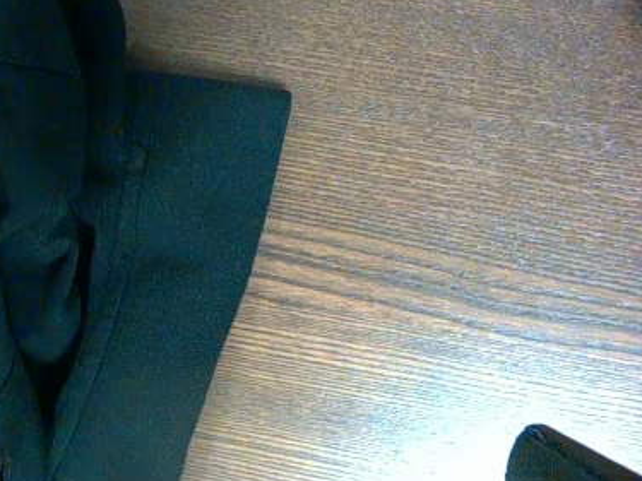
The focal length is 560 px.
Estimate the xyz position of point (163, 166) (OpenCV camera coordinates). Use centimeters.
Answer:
(-7.0, -3.3, 24.0)

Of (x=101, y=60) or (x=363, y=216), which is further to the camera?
(x=363, y=216)

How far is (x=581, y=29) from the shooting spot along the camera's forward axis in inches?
10.05

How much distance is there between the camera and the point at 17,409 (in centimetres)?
21.0

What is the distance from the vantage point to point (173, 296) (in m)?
0.241

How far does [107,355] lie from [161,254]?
0.167 ft

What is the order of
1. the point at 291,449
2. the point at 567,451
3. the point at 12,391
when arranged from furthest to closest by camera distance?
the point at 291,449 → the point at 12,391 → the point at 567,451

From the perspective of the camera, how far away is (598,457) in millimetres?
83

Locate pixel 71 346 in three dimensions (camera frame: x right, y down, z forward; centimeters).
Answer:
(-10.8, 4.6, 22.8)

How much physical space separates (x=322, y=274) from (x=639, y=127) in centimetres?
15.0

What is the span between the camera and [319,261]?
0.821ft

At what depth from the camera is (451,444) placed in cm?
25.3

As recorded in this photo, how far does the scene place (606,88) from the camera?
0.839 feet

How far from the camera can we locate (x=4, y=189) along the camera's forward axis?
19.4 cm

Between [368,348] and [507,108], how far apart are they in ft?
0.398

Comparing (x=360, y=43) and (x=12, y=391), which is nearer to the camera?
(x=12, y=391)

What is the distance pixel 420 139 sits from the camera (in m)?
0.252

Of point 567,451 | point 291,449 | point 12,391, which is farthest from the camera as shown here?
point 291,449

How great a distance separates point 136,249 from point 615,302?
210 millimetres

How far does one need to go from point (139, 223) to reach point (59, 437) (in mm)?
99

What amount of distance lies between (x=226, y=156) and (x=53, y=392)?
0.420 feet

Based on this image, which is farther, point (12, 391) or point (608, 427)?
point (608, 427)

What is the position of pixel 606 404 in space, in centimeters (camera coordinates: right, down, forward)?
(12.3, 7.2, 25.6)
